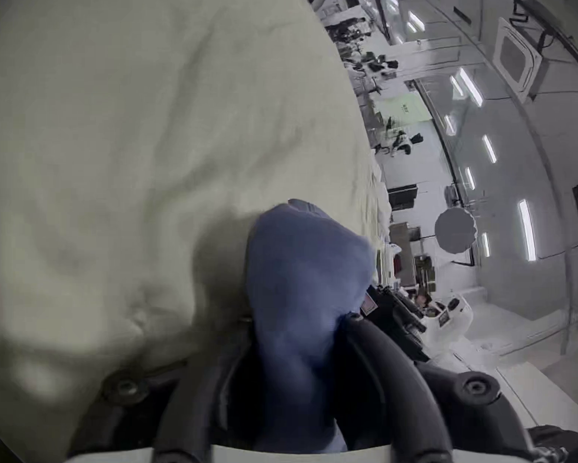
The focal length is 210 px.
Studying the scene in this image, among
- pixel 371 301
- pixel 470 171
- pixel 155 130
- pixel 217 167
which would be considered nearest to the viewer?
pixel 155 130

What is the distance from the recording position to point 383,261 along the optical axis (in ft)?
2.017

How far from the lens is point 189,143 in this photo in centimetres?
8.1

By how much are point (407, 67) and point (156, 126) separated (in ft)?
24.961

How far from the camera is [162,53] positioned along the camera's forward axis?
60mm

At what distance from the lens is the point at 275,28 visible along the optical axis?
0.514 feet

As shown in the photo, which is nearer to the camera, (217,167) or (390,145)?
(217,167)

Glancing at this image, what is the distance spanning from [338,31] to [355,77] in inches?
114.25

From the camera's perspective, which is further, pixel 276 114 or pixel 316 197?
pixel 316 197

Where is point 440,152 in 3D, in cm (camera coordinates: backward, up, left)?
(-467.4, 214.7, -426.4)

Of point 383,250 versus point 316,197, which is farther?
point 383,250

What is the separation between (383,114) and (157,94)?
5.640m

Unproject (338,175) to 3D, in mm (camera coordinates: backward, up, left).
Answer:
(-296, 81, -72)

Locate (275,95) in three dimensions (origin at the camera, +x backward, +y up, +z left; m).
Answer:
(-0.150, 0.112, 0.012)

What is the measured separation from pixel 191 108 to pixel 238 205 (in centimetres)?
5.5

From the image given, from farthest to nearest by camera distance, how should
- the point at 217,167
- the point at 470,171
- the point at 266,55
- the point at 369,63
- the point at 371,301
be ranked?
the point at 470,171, the point at 369,63, the point at 371,301, the point at 266,55, the point at 217,167

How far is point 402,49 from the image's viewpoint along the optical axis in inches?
163.60

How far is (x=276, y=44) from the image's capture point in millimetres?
157

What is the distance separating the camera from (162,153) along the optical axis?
2.73 inches

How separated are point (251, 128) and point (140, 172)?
0.264ft

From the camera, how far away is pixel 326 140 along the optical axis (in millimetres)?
265

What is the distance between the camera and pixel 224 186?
4.00 inches

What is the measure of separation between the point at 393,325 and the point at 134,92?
0.252 meters
